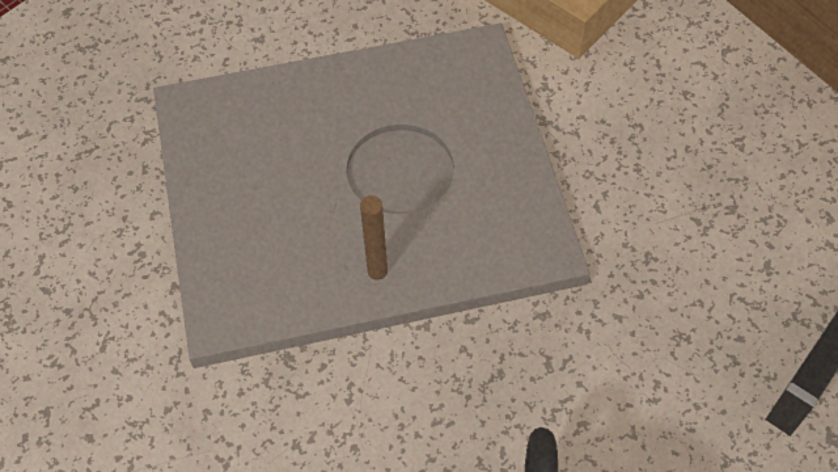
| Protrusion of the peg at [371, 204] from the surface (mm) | 59 |
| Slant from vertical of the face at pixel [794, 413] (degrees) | 0 |
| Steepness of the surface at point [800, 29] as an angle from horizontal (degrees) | 90 |
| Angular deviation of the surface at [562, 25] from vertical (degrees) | 0 |
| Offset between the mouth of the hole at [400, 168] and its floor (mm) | 5 |
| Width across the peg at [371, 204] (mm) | 10 |
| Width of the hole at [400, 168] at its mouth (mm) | 54 |
